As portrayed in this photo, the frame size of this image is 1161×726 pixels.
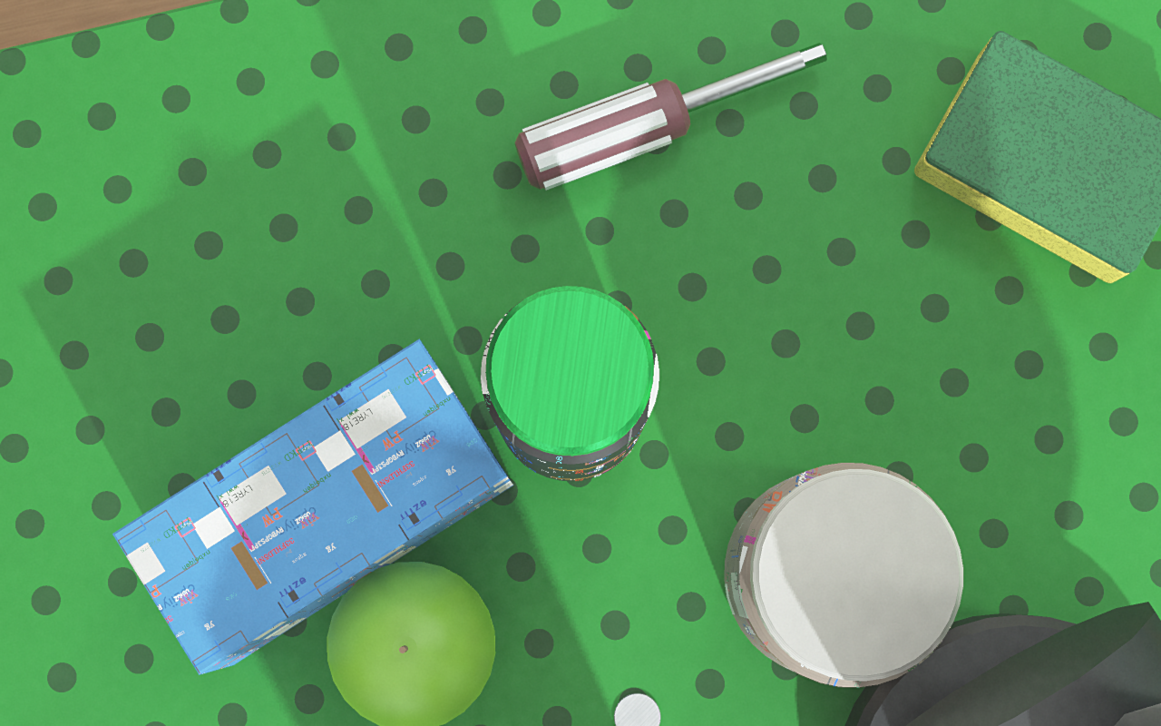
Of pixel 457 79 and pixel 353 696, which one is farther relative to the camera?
pixel 457 79

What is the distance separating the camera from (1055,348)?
79.2 cm

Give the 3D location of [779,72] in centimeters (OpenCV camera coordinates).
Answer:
(8.1, -11.9, 78.7)

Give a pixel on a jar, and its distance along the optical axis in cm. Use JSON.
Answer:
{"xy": [844, 574], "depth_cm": 68.4}

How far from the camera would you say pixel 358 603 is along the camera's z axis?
73.0cm

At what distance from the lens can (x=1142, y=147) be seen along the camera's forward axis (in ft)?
2.52

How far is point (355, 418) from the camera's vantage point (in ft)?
2.34

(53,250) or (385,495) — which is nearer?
(385,495)

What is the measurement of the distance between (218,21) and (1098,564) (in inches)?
16.78

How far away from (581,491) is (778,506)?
0.392 ft

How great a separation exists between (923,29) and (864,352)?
0.14 meters

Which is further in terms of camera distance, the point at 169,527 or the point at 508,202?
the point at 508,202

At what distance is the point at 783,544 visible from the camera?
2.248 feet

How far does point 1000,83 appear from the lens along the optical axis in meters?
0.77

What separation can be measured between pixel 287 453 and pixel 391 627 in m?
0.08

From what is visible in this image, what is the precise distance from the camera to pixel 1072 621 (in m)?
0.78

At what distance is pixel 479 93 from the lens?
802 mm

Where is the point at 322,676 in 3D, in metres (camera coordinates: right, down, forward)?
(-0.104, 0.126, 0.777)
